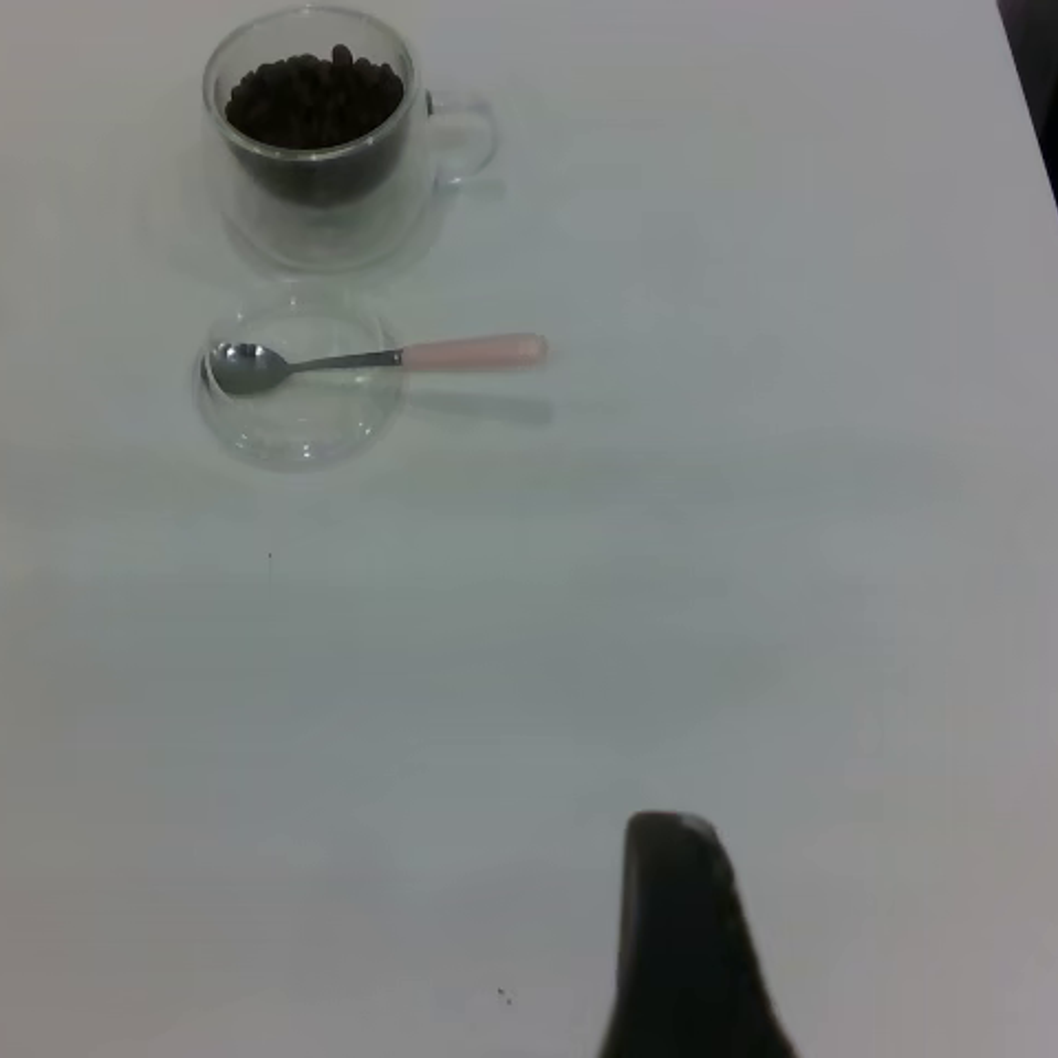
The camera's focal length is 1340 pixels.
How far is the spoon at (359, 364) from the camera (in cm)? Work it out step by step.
Physical size: about 14.0 cm
Opposite edges: (201, 370), (540, 359)
Apparent size = sqrt((540 - 201)^2 + (370 - 359)^2) = 339 px
Depth = focal length * physical size / apparent size = 1340 * 14.0 / 339 = 55.3 cm
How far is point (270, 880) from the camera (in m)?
0.457
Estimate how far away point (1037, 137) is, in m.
0.602
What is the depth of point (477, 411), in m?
0.544
